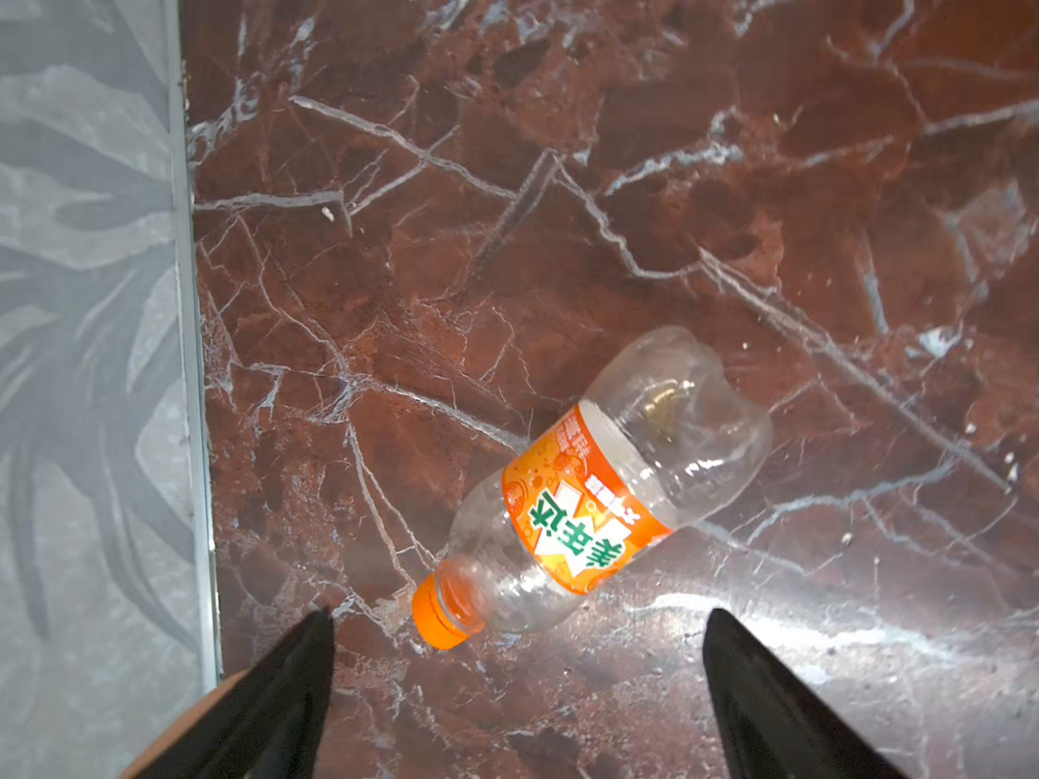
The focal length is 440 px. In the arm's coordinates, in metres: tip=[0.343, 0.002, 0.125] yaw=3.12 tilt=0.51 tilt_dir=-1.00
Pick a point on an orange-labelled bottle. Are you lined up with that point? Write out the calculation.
Orange-labelled bottle: pixel (592, 498)
Going straight down, the gripper lands at: (564, 537)
Error right in the picture ≈ 0.010 m
Error up in the picture ≈ 0.013 m
Picture right, in the arm's axes = (cos(yaw), sin(yaw)) = (cos(3.12), sin(3.12)) = (-1.000, 0.022)
Picture up, in the arm's axes = (-sin(yaw), cos(yaw)) = (-0.022, -1.000)
Move = error right × picture right + error up × picture up = 0.010 × (-1.000, 0.022) + 0.013 × (-0.022, -1.000) = (-0.010, -0.013) m
Goal = tip + move = (0.343, 0.002) + (-0.010, -0.013) = (0.333, -0.011) m
Length of the move = √((-0.010)² + (-0.013)²) = 0.016 m
Lined up (within 0.02 m)? 0.016 < 0.02, so yes
